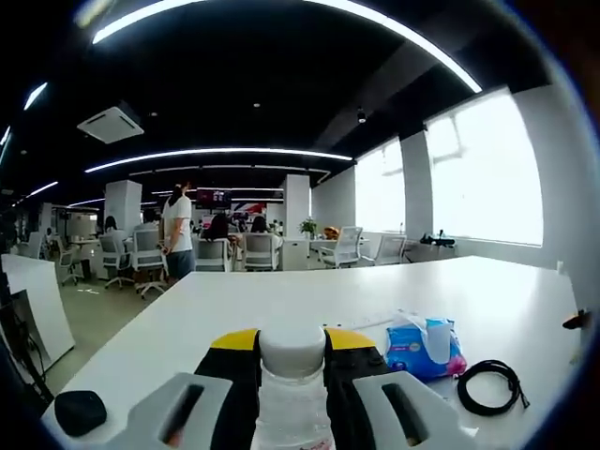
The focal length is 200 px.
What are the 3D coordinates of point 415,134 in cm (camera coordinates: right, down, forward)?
(211.7, -183.4, 270.4)

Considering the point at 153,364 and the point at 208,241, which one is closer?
the point at 153,364

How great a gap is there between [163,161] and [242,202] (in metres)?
2.65

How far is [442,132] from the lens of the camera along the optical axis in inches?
82.49

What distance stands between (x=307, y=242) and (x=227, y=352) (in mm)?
3230

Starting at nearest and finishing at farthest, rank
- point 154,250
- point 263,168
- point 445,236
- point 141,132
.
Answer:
point 445,236, point 154,250, point 141,132, point 263,168

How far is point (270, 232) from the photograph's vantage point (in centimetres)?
301.0

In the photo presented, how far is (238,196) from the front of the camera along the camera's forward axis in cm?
540.0

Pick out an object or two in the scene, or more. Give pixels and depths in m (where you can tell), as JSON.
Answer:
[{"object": "white table", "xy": [309, 295], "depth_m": 0.649}, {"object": "clear water bottle", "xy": [292, 394]}, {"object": "coiled black cable", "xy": [489, 384]}]

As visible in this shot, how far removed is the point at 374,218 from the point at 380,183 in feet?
2.68

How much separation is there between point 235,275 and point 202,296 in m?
0.31

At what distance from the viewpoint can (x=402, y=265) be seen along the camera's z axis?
1.07 m

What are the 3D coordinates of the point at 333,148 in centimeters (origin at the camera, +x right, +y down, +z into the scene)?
(89.7, -218.3, 445.8)

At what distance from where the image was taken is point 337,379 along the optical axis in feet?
0.19

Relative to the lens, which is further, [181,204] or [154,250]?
[154,250]

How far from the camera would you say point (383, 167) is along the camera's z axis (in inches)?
151.36

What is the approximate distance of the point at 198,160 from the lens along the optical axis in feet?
15.45

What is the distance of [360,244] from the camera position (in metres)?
3.35
